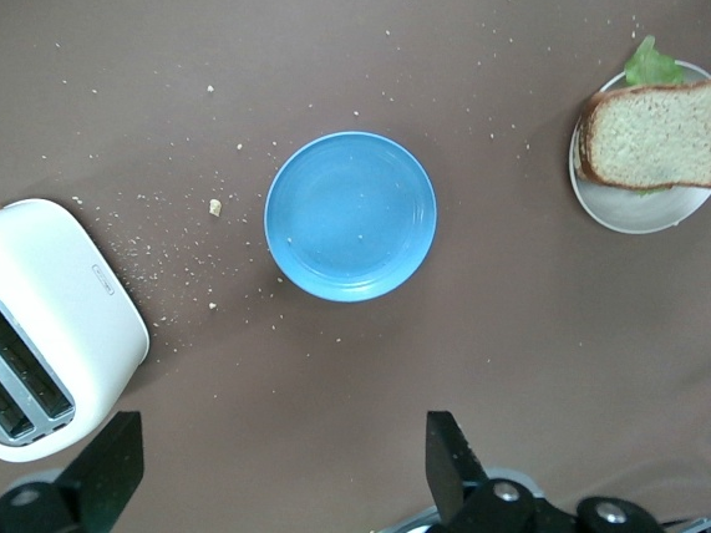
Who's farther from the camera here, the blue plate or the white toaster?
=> It's the blue plate.
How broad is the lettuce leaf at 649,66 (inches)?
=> About 1.9 inches.
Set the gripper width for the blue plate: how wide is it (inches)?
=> Around 7.8 inches, I'd say.
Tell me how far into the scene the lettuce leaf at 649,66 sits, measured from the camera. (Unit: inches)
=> 21.2 inches.
